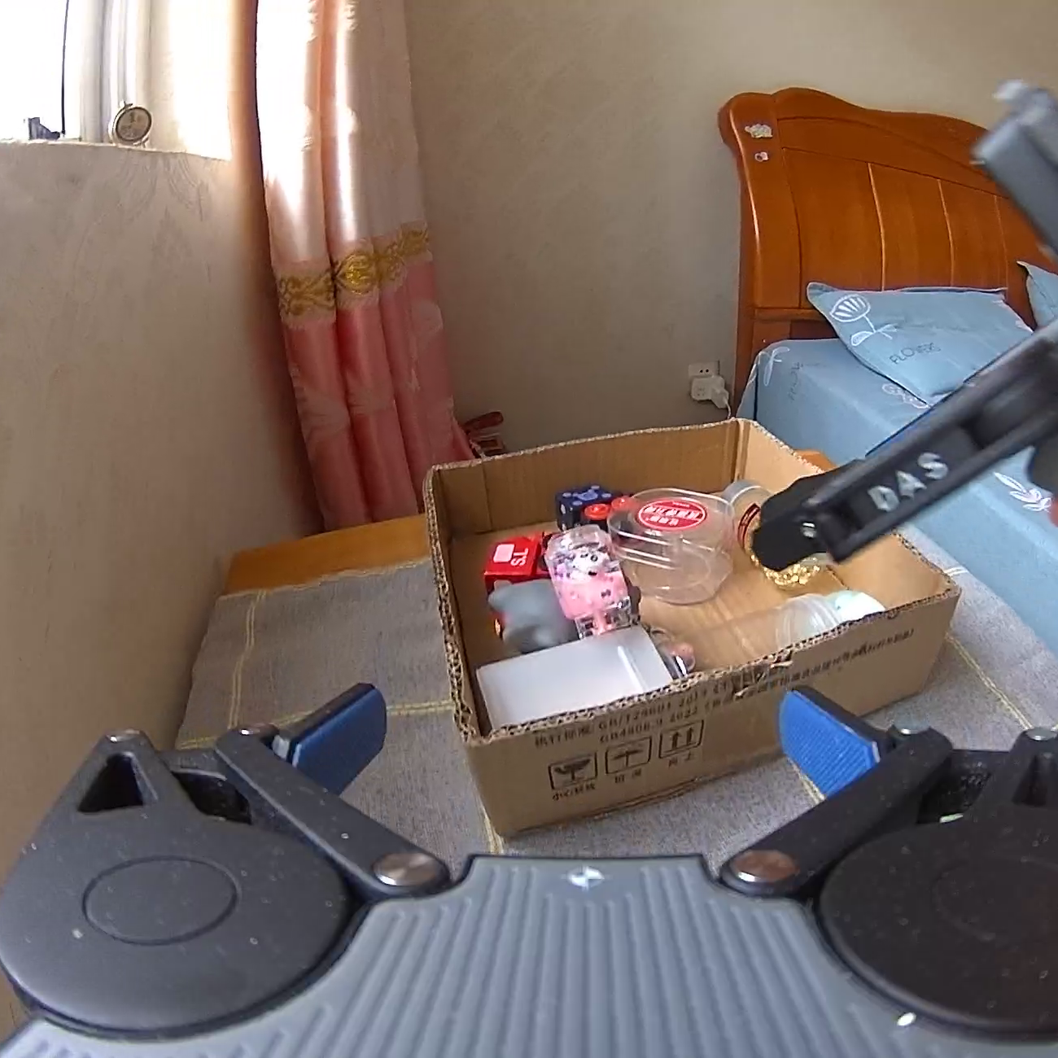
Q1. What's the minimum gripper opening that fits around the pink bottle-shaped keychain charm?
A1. 3.3 centimeters

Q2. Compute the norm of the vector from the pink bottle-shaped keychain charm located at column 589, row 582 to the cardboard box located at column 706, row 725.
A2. 8.7 centimeters

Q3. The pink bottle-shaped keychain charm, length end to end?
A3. 5.3 centimeters

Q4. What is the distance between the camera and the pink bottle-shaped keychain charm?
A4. 28.8 centimeters

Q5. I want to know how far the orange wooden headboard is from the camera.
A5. 118.1 centimeters

